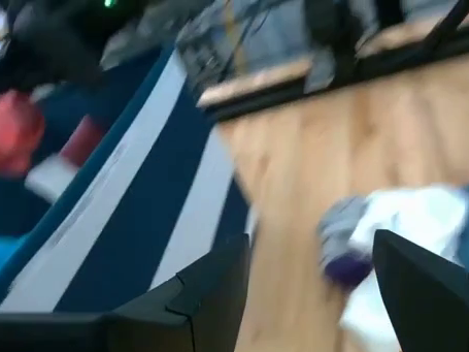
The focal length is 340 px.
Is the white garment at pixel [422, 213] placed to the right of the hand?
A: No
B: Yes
B
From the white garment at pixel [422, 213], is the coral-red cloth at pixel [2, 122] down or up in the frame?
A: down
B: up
B
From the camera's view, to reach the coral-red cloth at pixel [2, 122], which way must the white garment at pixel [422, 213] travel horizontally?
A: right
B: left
B
